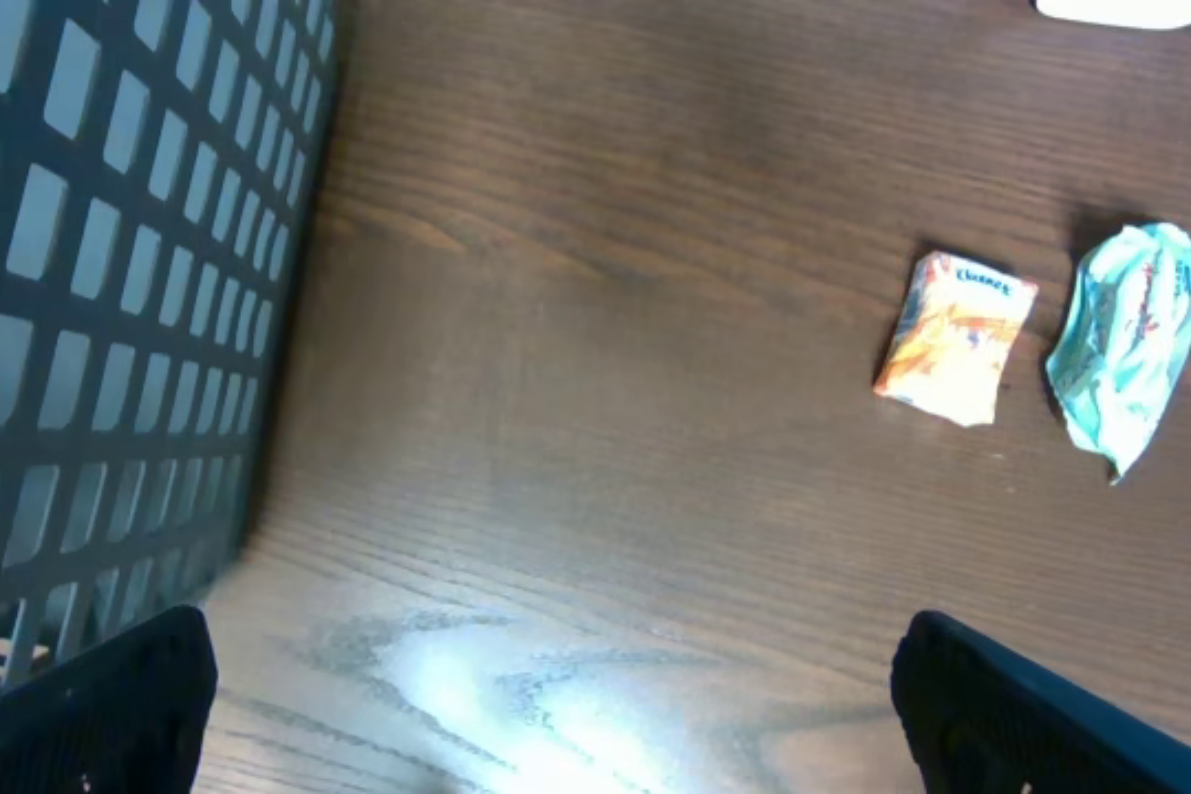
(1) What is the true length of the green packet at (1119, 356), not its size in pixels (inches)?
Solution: 4.4 in
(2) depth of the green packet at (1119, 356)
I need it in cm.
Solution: 32.9 cm
